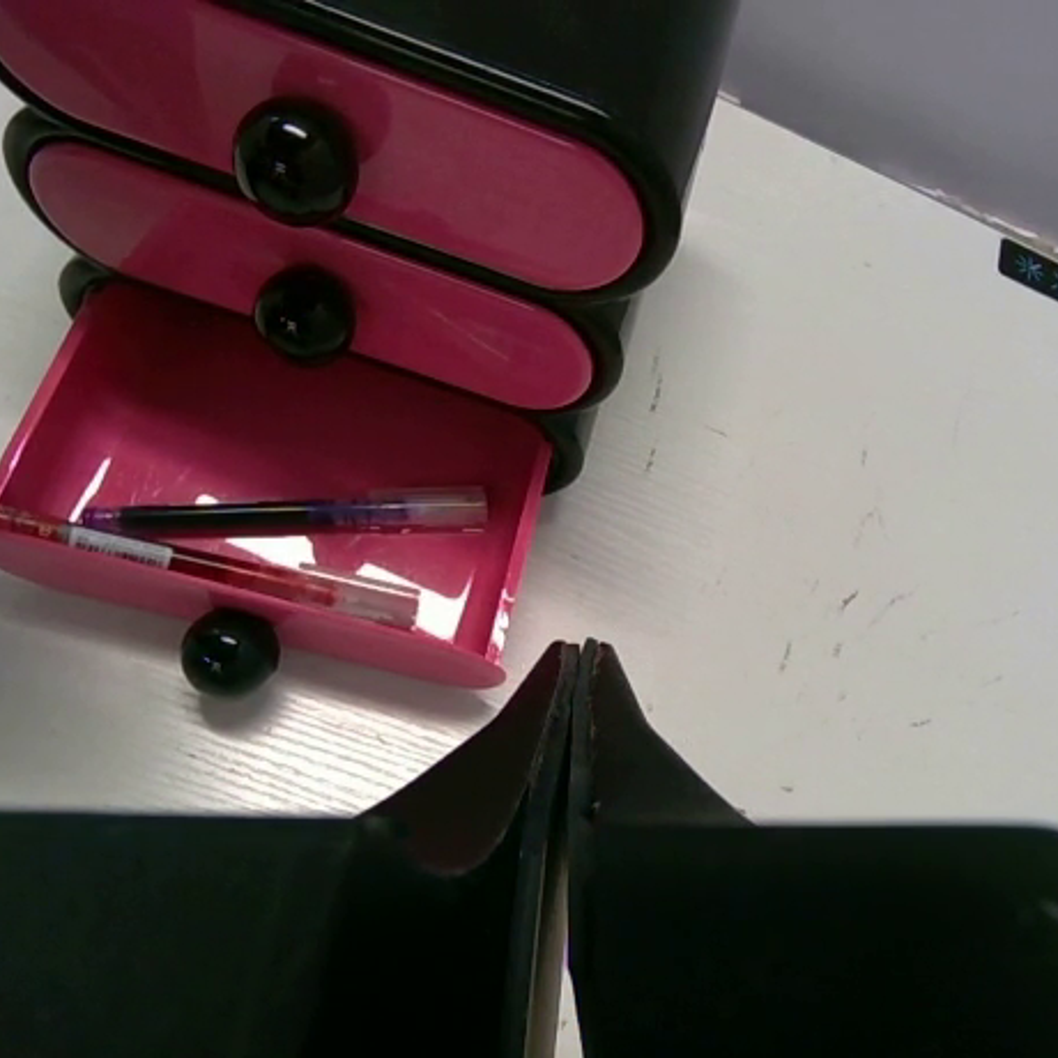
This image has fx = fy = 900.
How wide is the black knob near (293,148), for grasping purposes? Something like 29 millimeters.
